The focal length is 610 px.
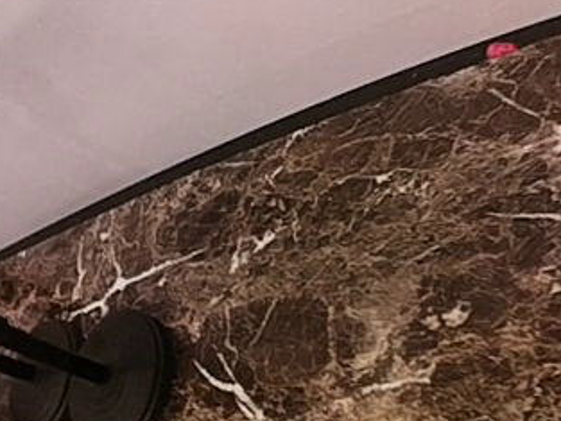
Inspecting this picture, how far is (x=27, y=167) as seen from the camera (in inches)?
22.85

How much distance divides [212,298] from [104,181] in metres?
0.22

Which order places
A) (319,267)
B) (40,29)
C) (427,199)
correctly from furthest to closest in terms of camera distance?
(40,29) → (319,267) → (427,199)

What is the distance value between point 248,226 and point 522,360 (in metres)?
0.23

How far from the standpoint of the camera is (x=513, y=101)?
0.35m

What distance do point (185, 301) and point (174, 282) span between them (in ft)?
0.08

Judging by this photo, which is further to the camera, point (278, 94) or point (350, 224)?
point (278, 94)

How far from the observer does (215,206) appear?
482 millimetres

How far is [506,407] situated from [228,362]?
193 millimetres

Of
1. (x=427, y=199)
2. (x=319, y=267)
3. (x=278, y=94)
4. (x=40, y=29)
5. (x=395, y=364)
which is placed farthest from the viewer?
(x=278, y=94)

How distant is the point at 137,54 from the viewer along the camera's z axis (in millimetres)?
441

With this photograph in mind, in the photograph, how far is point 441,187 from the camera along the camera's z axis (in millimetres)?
360

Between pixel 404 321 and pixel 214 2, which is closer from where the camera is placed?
pixel 404 321

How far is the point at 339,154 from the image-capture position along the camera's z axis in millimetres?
425

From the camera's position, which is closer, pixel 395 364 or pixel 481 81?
pixel 395 364

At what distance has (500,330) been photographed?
0.980 feet

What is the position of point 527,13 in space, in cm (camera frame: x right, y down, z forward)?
(16.4, -13.7, 37.9)

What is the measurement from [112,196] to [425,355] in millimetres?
402

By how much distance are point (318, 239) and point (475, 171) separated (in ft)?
0.37

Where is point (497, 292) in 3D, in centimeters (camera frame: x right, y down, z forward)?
(11.4, 4.3, 30.8)

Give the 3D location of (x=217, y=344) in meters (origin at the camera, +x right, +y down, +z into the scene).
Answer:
(-0.044, 0.092, 0.416)

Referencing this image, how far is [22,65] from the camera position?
1.475ft

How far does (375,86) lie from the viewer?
44.8 cm
